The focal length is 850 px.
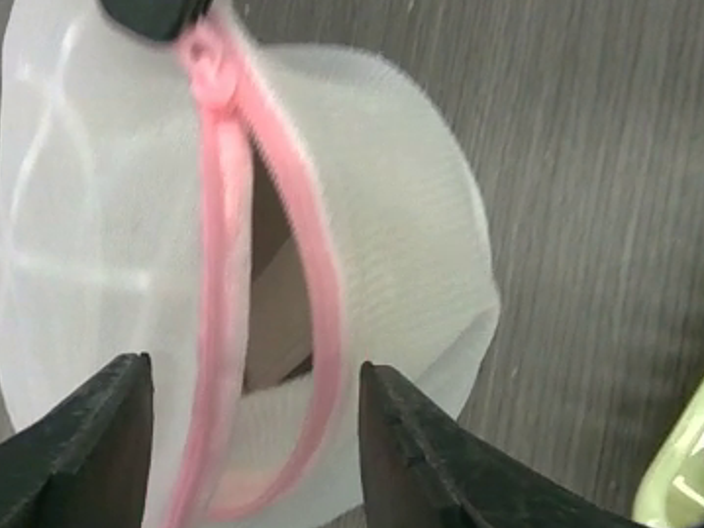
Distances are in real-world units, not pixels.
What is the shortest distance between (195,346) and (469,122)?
0.176 m

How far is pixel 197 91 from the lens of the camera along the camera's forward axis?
138 millimetres

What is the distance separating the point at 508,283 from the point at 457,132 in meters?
0.056

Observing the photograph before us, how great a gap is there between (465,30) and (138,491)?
22.7 centimetres

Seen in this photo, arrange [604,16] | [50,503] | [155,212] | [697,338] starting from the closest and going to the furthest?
[50,503], [155,212], [697,338], [604,16]

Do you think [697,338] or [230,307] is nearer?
[230,307]

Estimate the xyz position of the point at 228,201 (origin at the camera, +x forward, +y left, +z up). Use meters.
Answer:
(0.142, 0.021, 0.011)

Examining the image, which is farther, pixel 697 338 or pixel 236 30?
pixel 697 338

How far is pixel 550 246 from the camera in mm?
291

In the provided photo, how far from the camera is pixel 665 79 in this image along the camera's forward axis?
0.290 meters

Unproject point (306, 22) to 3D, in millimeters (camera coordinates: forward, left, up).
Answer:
(323, 18, 91)

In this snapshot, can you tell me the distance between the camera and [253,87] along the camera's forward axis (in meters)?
0.139

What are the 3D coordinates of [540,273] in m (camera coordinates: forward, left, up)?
(0.291, -0.062, -0.003)

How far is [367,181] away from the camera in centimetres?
16.1

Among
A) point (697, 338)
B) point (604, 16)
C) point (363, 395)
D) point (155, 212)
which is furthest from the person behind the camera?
point (604, 16)

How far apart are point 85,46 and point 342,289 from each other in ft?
0.239

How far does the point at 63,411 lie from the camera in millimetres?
112

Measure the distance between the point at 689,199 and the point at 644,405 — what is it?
0.067 meters

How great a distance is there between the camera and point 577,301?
287 mm

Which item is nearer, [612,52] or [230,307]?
[230,307]

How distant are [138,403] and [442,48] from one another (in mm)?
216

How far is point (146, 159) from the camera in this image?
159 millimetres

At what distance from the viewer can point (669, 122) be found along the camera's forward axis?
11.32 inches
